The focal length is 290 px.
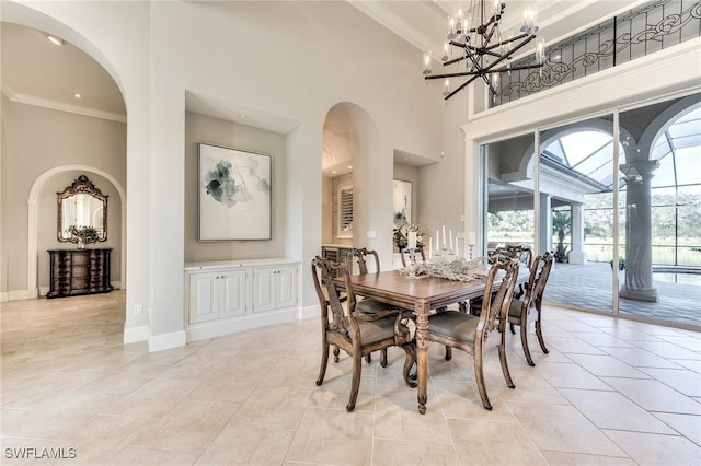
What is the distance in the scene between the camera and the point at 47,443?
1.61 m

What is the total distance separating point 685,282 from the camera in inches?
144

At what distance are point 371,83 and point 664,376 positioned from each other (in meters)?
4.80

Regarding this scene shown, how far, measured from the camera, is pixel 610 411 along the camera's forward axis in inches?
75.1

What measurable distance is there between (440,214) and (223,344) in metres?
4.63

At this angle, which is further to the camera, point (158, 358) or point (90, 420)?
point (158, 358)

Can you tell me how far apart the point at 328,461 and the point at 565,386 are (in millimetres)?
1918

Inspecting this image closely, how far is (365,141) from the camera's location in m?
4.97

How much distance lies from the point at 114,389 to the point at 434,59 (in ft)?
21.1

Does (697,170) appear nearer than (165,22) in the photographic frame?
No

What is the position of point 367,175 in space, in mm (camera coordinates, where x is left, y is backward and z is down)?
(-289, -4918, -980)

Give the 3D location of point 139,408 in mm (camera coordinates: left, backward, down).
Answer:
(1416, -1938, 1181)

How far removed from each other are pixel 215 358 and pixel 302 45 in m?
3.94

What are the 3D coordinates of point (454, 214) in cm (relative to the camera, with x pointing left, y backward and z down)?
(-206, -575, -36)

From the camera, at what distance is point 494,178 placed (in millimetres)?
5527

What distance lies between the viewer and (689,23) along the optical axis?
146 inches

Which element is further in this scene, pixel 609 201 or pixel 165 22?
pixel 609 201

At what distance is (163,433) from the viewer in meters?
1.70

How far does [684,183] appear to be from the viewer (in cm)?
363

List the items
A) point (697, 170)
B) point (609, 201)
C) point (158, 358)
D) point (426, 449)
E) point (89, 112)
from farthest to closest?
point (89, 112), point (609, 201), point (697, 170), point (158, 358), point (426, 449)

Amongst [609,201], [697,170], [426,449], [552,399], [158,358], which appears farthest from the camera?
[609,201]

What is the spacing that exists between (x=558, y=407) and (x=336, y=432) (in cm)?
151

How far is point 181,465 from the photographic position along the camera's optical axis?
146 centimetres
